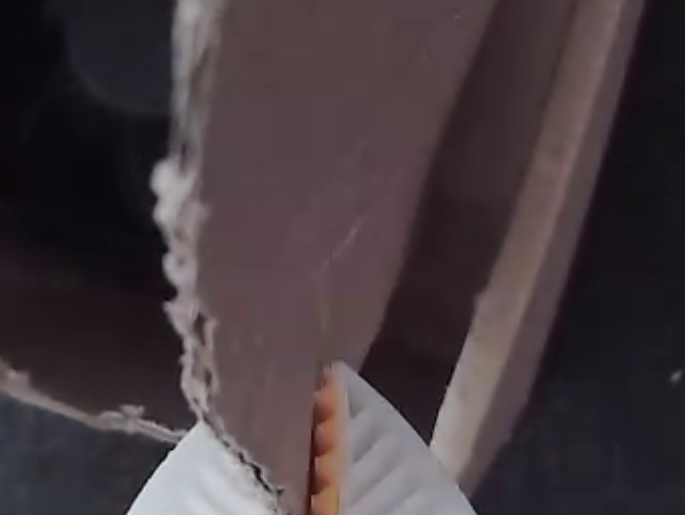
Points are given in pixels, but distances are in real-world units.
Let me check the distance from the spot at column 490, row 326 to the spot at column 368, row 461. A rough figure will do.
0.03 m.
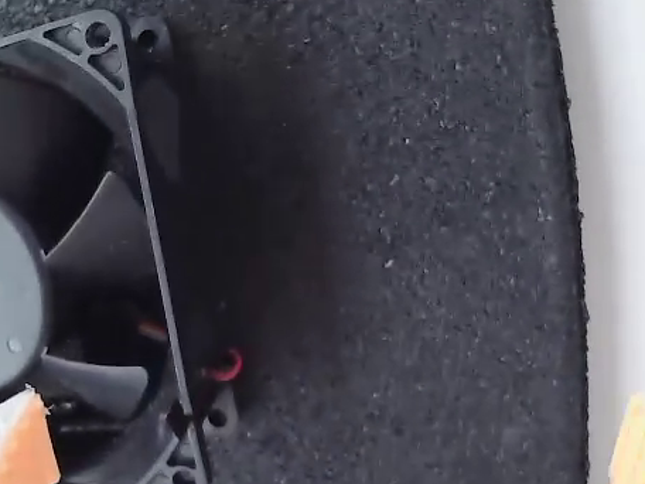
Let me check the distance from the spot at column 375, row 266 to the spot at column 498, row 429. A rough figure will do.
0.05 m.
